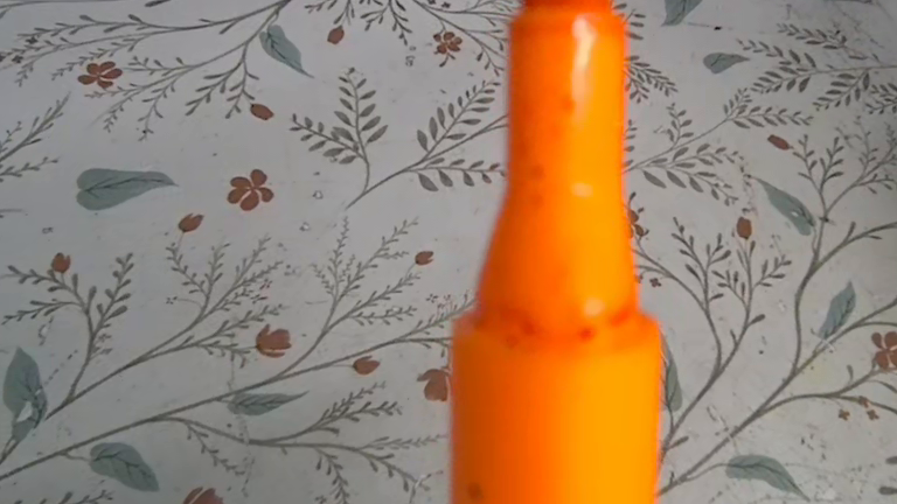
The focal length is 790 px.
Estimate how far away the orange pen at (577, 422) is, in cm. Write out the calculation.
Real size: about 1.4 cm
Edge pixels: (452, 421), (661, 424)
Size in pixels = sqrt((661 - 452)^2 + (424 - 421)^2) = 209 px
Depth = focal length * real size / size in pixels = 790 * 1.4 / 209 = 5.3 cm
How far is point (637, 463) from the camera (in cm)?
5.3
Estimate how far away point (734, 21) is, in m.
0.381
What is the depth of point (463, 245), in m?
0.291
